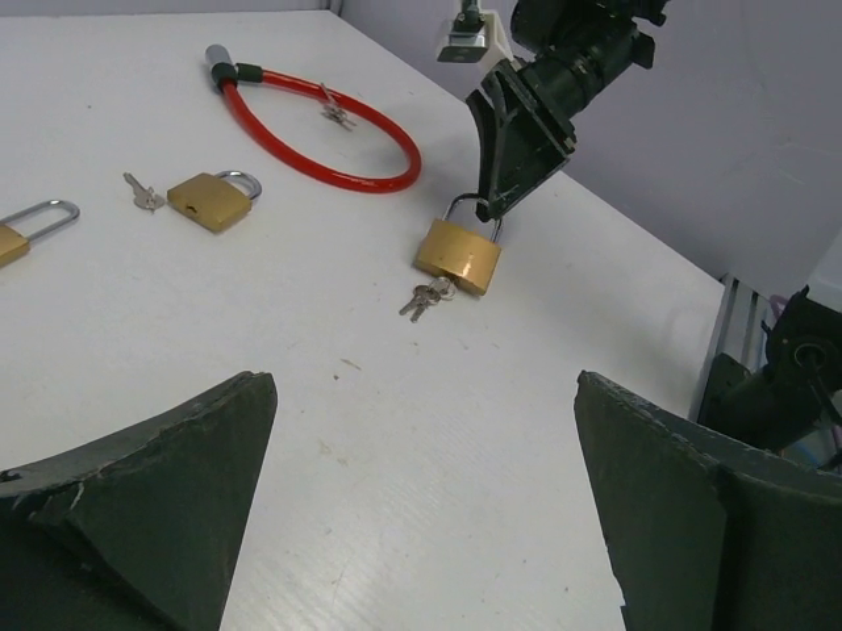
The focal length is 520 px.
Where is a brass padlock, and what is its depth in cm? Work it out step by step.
Pixel: (454, 253)
Endpoints: (433, 224), (498, 255)
Apparent size = sqrt((498 - 433)**2 + (255 - 224)**2) = 72 px
Actual size ~ 6.4 cm
Depth = focal length * actual size / apparent size = 520 * 6.4 / 72 = 46.2 cm
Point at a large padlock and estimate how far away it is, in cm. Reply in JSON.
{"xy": [16, 246], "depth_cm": 30.6}
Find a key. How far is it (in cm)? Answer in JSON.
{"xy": [148, 200], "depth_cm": 38.1}
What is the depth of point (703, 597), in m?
0.080
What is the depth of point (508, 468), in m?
0.345
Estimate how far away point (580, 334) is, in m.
0.474
